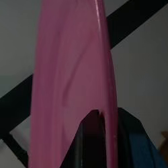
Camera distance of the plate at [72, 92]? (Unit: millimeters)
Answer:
The camera sees the plate at [72, 92] at a depth of 159 mm.
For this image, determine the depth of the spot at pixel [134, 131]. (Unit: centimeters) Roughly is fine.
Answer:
The distance from the camera to the spot at pixel [134, 131] is 8 cm.
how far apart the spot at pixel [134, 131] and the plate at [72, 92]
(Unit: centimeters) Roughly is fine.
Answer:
Taking depth into account, the spot at pixel [134, 131] and the plate at [72, 92] are 8 cm apart.
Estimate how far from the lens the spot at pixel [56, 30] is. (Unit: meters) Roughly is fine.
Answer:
The estimated depth of the spot at pixel [56, 30] from the camera is 0.19 m.
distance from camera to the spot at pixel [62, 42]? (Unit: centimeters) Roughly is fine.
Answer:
From the lens, the spot at pixel [62, 42] is about 18 cm away.
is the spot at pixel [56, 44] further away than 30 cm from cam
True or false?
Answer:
false
